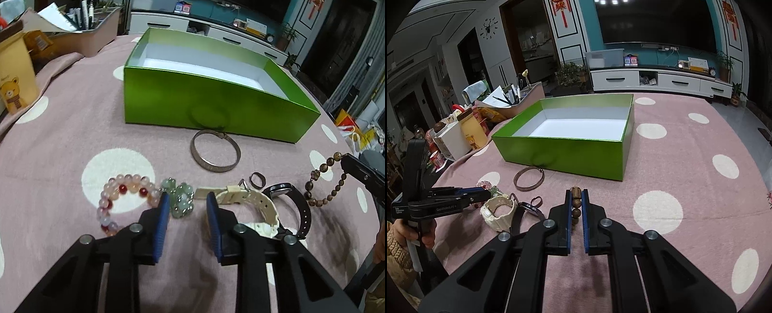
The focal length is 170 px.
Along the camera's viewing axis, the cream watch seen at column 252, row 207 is 163 millimetres out.
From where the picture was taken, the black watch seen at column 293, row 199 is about 165 millimetres away.
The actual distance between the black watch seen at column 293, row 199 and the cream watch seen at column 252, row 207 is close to 54 millimetres.
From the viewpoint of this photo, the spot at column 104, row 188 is 127 millimetres away.
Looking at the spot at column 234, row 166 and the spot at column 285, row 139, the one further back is the spot at column 285, row 139.
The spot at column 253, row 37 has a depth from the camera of 1523 millimetres.
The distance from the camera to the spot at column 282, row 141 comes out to 248 millimetres.
